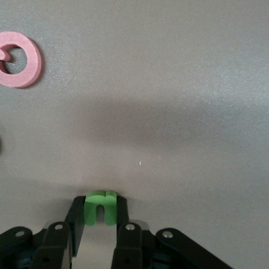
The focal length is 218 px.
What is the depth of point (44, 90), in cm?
14.1
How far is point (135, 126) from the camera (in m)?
0.15
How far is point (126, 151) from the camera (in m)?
0.15
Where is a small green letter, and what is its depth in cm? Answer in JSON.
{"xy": [100, 203], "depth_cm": 14.9}
